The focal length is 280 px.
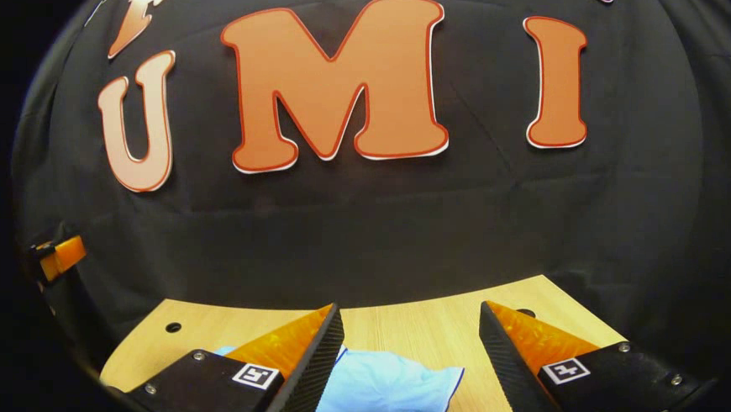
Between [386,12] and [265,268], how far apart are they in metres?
0.605

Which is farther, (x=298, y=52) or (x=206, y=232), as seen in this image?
(x=206, y=232)

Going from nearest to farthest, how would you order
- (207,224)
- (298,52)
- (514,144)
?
(298,52), (514,144), (207,224)

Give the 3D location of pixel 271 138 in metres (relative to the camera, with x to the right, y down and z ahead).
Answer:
(-0.157, -0.122, 0.411)

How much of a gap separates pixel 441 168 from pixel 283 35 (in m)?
0.377

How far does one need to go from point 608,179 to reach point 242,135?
776 millimetres

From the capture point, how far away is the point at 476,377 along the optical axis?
312 mm

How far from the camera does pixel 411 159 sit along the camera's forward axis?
43.0 cm

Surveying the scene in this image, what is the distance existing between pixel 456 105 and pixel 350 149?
192 mm

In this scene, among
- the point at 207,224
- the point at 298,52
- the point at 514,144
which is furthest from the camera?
the point at 207,224

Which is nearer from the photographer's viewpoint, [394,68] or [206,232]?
[394,68]

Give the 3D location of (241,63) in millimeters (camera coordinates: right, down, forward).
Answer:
(-222, -264, 360)

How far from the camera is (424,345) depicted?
42.2 cm

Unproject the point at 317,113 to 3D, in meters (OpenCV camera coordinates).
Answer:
(-0.080, -0.162, 0.396)

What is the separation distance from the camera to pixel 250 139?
0.410 metres

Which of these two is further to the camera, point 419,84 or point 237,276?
point 237,276

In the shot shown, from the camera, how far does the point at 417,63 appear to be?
1.192 ft

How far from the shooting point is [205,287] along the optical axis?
58.0 centimetres

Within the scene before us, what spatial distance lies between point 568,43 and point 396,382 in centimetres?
77.6

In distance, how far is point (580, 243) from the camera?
49.8 centimetres

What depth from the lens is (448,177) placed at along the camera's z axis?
1.457 ft

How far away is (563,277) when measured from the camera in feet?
1.738

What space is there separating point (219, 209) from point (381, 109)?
14.57 inches
